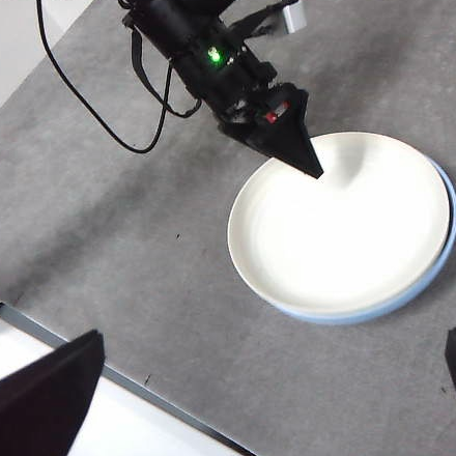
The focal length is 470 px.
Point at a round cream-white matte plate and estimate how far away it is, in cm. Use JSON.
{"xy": [334, 244], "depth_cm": 43.9}
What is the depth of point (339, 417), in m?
0.377
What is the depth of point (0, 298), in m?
0.562
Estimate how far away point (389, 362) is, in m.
0.385
